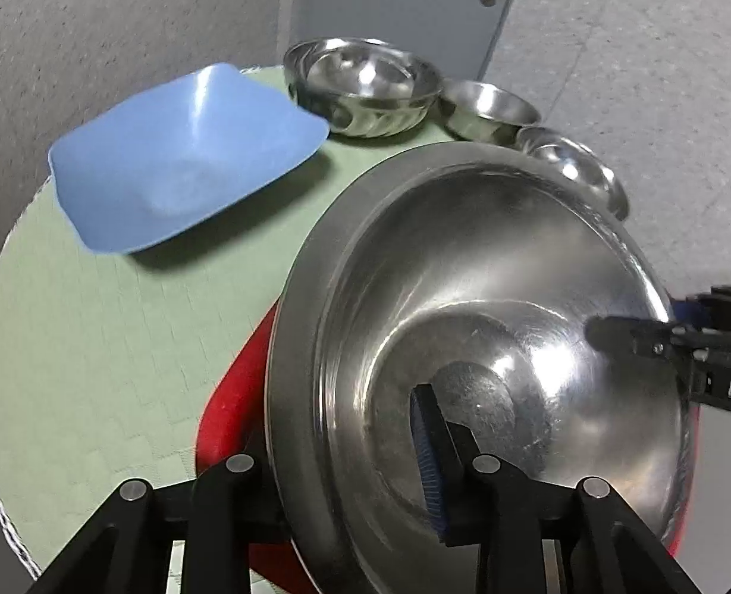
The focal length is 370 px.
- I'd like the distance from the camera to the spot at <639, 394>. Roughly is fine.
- Roughly 162 millimetres.
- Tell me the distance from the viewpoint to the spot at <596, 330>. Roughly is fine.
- Roughly 183 millimetres.
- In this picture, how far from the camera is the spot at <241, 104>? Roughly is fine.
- Roughly 309 millimetres.
